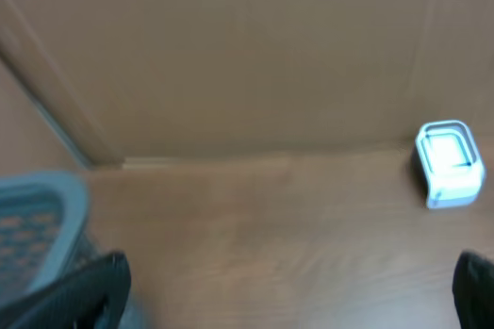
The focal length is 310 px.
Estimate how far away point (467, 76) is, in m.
0.55
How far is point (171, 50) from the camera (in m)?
0.55
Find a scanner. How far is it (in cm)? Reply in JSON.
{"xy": [450, 164], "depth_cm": 52.6}
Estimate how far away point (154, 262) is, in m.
0.53
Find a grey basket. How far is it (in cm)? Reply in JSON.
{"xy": [31, 224], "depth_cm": 33.1}
